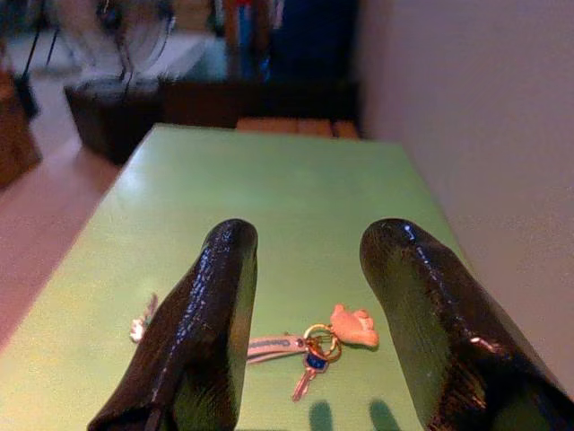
Need depth of the surface at <141, 167> from the camera.
[1] 500 mm [2] 271 mm
1

The surface at <524, 233> vs the surface at <144, 255>: is the first one farther from the camera?
[1] No [2] Yes
1

Which object lies further away from the lens, the surface at <340, 86> or the surface at <313, 319>?
[1] the surface at <313, 319> [2] the surface at <340, 86>
2

Depth estimate for the surface at <408, 254>, please.
[1] 170 mm [2] 80 mm
2

The surface at <516, 197> closer than 500 mm to the lens?
[1] Yes [2] No
1

Can you estimate how far the surface at <516, 197> is from the surface at <524, 233>?
[1] 69 mm [2] 36 mm
2

